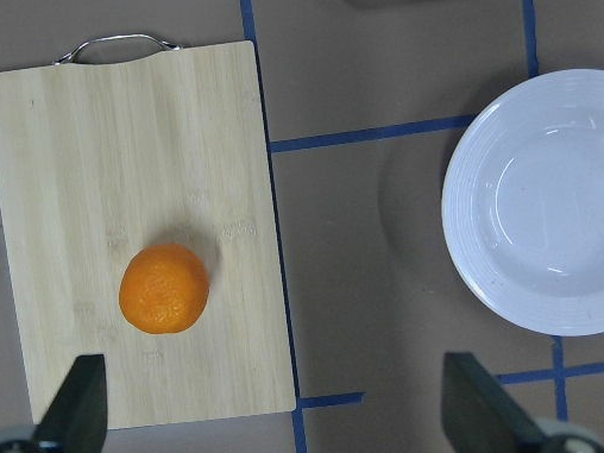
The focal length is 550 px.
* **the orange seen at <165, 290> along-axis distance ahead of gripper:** 0.253 m
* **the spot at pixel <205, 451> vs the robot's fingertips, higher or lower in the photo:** Lower
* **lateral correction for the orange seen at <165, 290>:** Left
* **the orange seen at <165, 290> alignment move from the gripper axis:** Left 0.061 m, then down 0.063 m
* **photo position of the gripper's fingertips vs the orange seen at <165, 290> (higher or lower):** Lower
